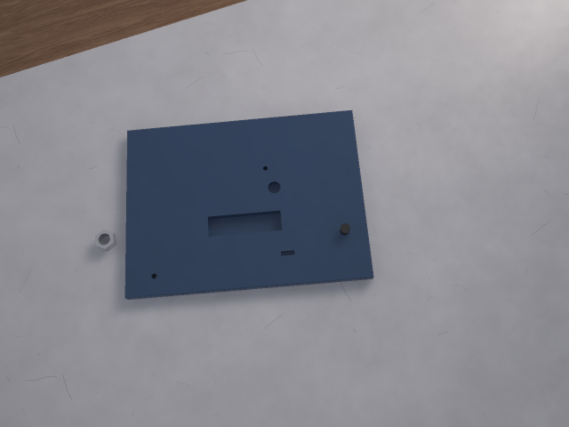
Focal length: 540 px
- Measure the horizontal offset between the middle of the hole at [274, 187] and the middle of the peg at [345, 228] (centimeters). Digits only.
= 7
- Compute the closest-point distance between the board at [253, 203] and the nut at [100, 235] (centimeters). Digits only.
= 1
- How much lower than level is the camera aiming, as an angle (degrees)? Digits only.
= 72
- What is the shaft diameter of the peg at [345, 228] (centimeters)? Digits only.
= 1
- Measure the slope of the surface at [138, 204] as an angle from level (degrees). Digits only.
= 0
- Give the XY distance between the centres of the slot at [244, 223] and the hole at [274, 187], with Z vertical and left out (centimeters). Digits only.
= 4
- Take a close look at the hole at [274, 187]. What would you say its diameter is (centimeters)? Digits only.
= 1
